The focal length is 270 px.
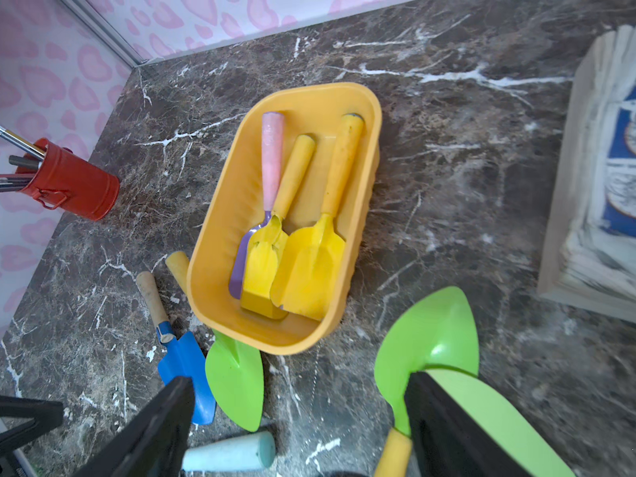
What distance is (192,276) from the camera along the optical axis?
10.33 inches

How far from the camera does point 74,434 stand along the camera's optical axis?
0.338 meters

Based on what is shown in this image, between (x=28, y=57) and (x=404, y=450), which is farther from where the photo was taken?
(x=28, y=57)

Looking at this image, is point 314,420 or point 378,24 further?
point 378,24

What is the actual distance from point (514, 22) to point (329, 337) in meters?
0.358

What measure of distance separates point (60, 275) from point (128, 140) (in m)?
0.278

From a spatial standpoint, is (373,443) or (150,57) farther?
(150,57)

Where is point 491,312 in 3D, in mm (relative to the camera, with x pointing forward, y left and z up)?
(226, -137, -55)

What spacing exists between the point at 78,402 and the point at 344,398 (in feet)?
1.290

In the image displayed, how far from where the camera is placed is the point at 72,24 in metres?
0.536

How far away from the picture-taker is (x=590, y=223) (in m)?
0.195

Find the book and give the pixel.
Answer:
[626, 165]

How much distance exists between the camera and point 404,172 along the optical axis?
0.948 feet

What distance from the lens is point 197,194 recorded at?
1.293 ft

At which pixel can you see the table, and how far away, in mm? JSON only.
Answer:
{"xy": [493, 124], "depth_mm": 273}

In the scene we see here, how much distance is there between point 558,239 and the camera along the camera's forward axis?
0.682ft

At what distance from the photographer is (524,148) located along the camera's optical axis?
0.257 m

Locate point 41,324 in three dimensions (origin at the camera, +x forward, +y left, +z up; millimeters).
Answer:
(439, 503, -147)

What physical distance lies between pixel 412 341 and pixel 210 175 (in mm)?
341
